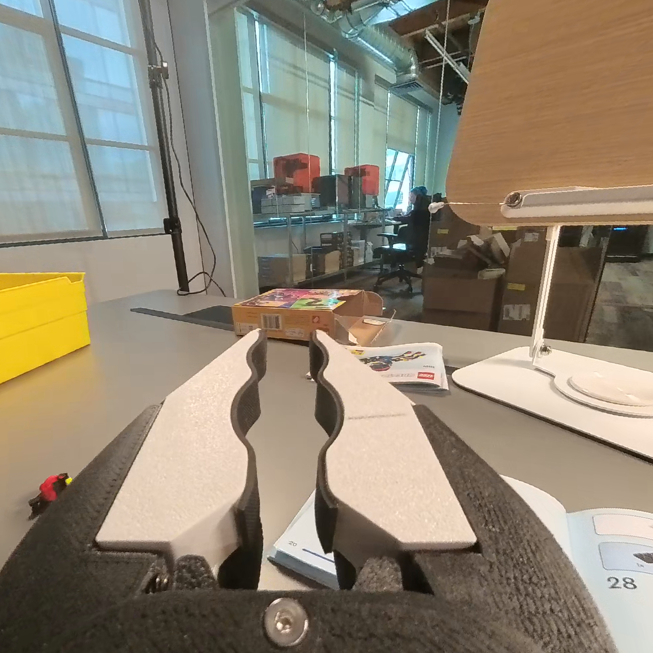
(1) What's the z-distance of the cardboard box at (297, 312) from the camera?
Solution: 49.5 cm
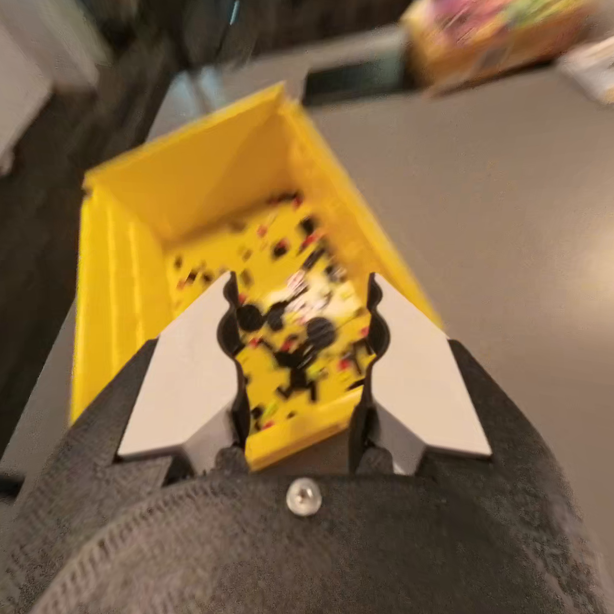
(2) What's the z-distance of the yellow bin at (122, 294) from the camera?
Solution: 24.7 cm
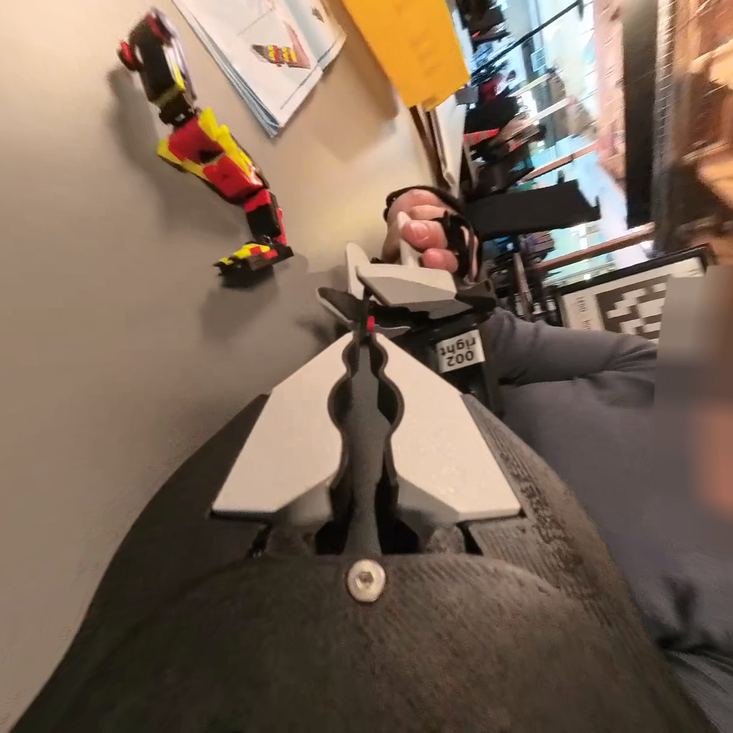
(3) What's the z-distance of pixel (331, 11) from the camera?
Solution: 34.6 cm
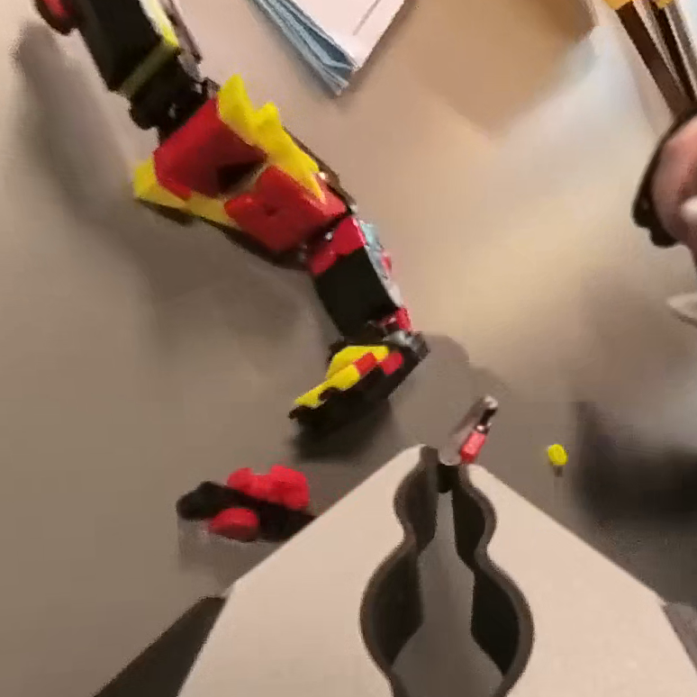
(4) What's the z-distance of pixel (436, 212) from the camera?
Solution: 26.7 cm
